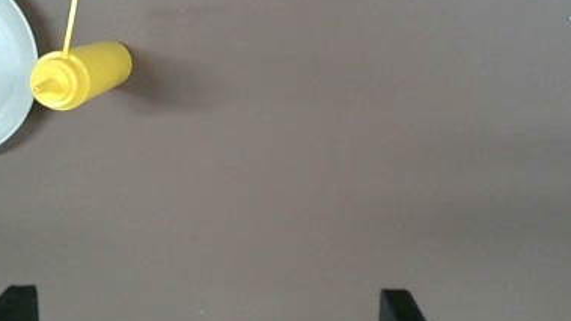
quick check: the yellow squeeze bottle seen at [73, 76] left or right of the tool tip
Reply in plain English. The lateral correction needed for the yellow squeeze bottle seen at [73, 76] is to the left.
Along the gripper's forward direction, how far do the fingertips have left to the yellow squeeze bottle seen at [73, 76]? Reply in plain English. The yellow squeeze bottle seen at [73, 76] lies ahead of the gripper tips, along the gripper axis, by 11.8 in.
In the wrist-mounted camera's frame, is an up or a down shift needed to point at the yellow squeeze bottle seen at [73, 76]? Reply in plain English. For the fingers to point right at the yellow squeeze bottle seen at [73, 76], the wrist-cam view says move up.
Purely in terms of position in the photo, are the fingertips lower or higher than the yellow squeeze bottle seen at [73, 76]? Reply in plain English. In the photo, the fingertips appear lower than the yellow squeeze bottle seen at [73, 76].
